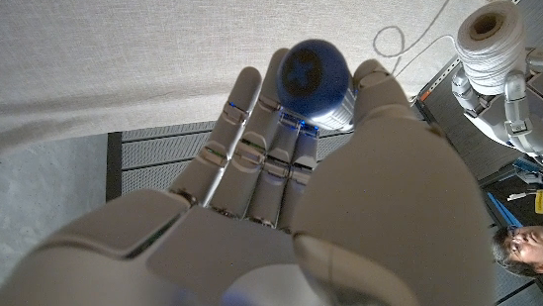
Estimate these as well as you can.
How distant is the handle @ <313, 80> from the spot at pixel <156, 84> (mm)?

Looks like 608 mm.

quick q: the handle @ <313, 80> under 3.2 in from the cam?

No.

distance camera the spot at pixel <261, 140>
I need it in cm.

That's 11.4 cm.

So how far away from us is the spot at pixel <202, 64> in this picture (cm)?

Somewhere near 59.2 cm.

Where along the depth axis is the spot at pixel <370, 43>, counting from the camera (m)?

Roughly 0.688 m from the viewpoint.

